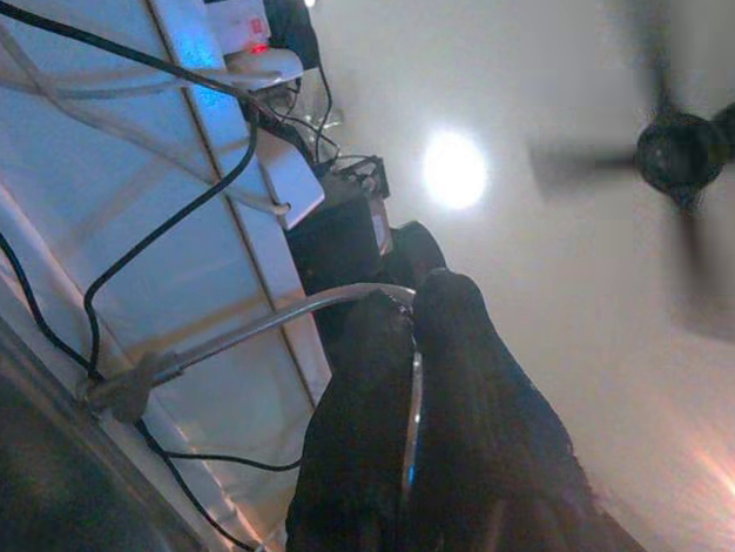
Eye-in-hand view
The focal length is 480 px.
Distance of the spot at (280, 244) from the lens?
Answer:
443 mm
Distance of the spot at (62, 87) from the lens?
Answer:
320 mm
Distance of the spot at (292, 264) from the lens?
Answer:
464 mm
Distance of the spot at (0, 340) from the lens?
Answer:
340 mm
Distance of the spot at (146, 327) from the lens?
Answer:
436 mm
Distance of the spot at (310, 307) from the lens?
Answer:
429 mm
